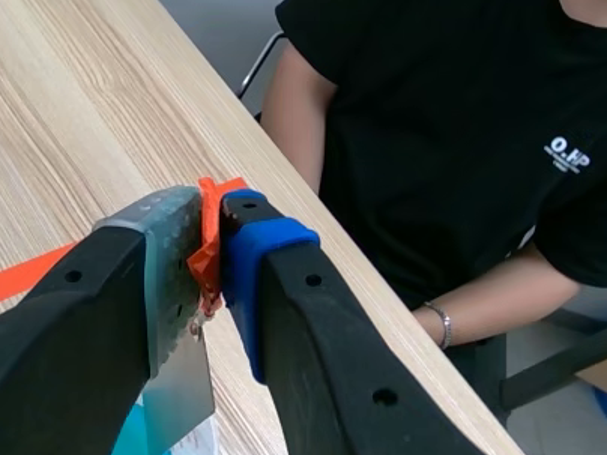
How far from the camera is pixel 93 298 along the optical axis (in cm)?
8.3

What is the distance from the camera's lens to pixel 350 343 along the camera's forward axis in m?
0.077

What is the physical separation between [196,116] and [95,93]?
96mm

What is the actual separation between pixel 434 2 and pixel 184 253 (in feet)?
1.880

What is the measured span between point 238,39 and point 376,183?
45.7cm

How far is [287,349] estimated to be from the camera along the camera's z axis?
9.0 cm

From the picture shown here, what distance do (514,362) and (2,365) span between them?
1768mm

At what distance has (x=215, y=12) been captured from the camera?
959 mm

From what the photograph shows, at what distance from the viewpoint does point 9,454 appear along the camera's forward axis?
0.066m

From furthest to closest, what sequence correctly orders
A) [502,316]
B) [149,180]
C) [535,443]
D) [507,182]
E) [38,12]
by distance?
1. [535,443]
2. [502,316]
3. [507,182]
4. [38,12]
5. [149,180]

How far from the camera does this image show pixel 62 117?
1.582ft

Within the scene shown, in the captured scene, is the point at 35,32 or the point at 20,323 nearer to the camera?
the point at 20,323

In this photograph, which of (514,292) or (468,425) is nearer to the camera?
(468,425)

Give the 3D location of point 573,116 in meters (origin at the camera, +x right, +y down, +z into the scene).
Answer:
(0.277, -0.115, 0.616)

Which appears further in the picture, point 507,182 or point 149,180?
point 507,182

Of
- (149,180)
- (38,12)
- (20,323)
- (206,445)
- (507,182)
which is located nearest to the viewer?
(20,323)

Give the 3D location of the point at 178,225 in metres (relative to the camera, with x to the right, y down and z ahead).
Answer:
(-0.024, 0.000, 0.113)

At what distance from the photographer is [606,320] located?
1.817 metres

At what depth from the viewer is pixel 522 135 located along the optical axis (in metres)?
0.635

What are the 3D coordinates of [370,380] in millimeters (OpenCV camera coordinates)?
(8, 18, 70)

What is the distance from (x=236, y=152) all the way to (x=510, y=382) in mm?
1096

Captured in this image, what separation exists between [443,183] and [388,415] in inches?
24.97

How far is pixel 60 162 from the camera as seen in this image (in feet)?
1.502
